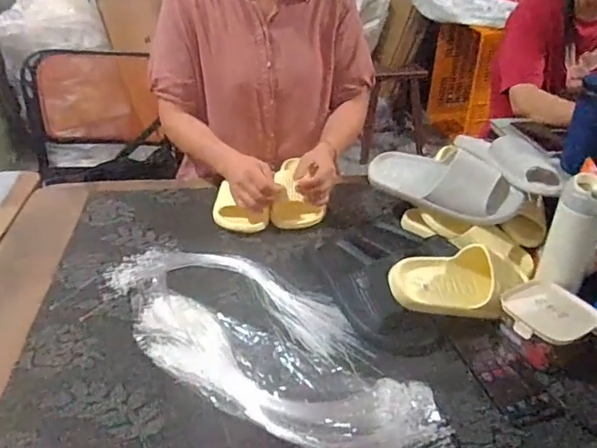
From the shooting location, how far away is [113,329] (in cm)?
75.2

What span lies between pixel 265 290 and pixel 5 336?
14.07 inches

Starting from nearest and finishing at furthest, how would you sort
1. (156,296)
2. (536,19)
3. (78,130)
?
(156,296)
(536,19)
(78,130)

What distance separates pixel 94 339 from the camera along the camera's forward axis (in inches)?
29.02

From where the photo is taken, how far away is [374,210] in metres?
1.05

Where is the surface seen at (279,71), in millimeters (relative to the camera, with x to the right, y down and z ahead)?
(-40, -323, 1087)

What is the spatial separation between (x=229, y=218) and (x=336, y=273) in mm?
245

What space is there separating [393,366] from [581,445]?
23.3 centimetres

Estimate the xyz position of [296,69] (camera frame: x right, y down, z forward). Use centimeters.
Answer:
(-0.5, -33.2, 109.5)

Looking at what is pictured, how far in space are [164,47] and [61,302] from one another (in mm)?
535

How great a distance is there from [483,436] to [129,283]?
1.769 ft

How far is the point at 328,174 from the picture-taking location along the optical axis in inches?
38.70

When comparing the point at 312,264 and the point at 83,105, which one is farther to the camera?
the point at 83,105

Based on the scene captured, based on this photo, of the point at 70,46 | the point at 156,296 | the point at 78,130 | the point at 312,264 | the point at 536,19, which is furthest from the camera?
the point at 78,130

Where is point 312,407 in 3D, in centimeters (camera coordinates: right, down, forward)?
(1.7, 21.9, 64.8)

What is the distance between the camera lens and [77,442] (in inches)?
24.03

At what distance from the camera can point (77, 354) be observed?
71.4 cm

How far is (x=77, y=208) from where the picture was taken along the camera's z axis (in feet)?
3.24

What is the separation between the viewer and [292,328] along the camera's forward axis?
2.491 feet

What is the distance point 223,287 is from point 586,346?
0.52 m

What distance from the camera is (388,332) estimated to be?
746mm

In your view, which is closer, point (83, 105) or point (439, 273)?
point (439, 273)

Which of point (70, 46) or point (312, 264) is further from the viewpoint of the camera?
point (70, 46)
